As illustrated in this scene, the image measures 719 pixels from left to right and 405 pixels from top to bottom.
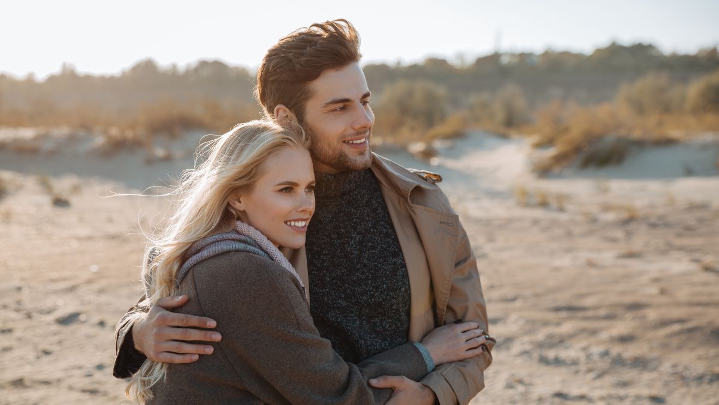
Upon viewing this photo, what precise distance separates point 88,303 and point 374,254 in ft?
14.3

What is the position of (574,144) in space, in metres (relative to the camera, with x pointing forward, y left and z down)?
(13.68, -4.78, -1.29)

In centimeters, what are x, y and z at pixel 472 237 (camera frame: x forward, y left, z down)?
(868, -159, 50)

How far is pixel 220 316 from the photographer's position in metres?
1.79

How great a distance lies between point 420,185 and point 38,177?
12.5 meters

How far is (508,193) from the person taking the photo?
12234mm

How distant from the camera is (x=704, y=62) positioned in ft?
149

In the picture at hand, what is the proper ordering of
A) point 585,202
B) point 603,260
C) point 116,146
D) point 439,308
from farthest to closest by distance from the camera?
point 116,146 → point 585,202 → point 603,260 → point 439,308

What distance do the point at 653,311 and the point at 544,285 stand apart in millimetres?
1196

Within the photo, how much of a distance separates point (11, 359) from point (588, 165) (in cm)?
1152

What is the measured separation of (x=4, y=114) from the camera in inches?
782

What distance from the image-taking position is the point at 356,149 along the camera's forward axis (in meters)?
2.57

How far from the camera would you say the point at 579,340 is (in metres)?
4.93

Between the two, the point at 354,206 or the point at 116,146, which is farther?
the point at 116,146

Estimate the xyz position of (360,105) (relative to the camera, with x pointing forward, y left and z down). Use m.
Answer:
(2.63, 0.00, -0.41)

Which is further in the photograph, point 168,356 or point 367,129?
point 367,129

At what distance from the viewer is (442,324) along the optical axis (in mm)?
2580

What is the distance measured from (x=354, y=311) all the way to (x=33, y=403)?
2.64 meters

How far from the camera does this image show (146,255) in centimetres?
232

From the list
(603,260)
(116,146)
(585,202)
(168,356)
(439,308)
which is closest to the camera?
(168,356)

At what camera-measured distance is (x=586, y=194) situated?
11.3m

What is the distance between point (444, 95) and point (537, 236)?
19507 millimetres

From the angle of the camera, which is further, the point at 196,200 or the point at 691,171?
the point at 691,171
